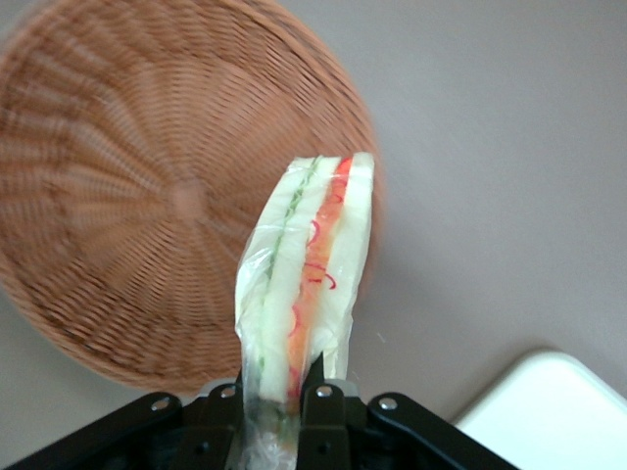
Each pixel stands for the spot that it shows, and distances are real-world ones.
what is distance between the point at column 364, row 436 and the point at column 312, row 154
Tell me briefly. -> Close to 22.0 centimeters.
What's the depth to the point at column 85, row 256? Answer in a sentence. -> That's 31.6 centimeters.
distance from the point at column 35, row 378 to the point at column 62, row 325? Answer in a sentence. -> I get 12.5 centimeters.
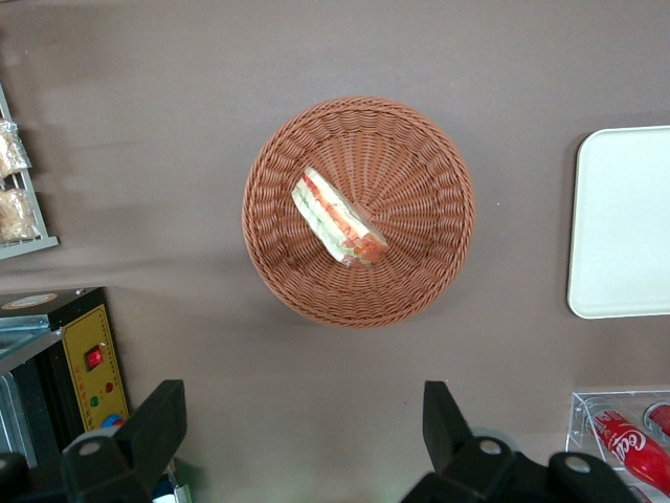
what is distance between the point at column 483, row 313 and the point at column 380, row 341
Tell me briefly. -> Close to 15.6 centimeters.
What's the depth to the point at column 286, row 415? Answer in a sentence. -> That's 63.7 centimeters.
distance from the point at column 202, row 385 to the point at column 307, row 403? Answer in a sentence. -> I get 16.5 centimeters.
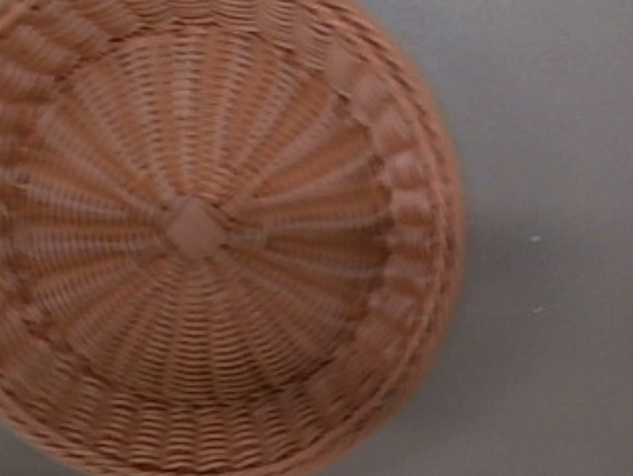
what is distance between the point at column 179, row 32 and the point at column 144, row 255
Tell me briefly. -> Close to 12.6 centimeters.
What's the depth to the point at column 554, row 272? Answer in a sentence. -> That's 47.9 centimeters.
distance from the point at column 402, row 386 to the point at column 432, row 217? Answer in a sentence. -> I get 9.1 centimeters.
